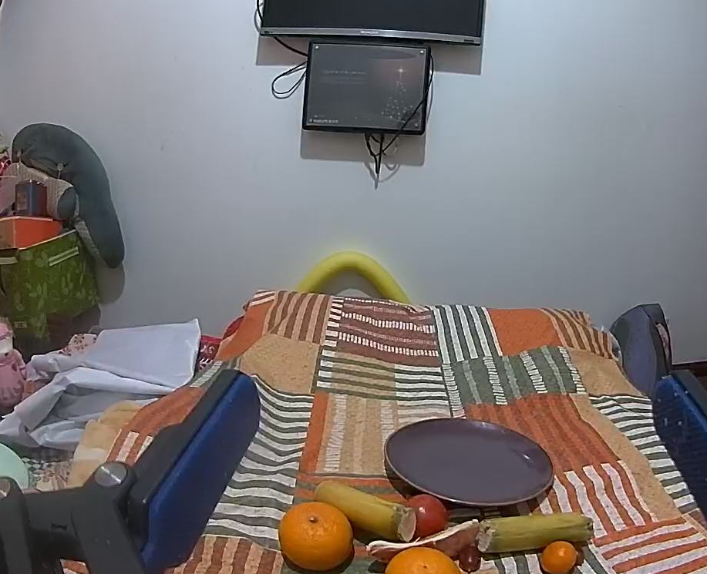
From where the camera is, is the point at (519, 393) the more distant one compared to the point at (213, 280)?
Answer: No.
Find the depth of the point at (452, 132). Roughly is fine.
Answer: ~148 cm.
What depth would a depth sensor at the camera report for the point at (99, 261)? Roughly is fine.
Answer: ~168 cm.
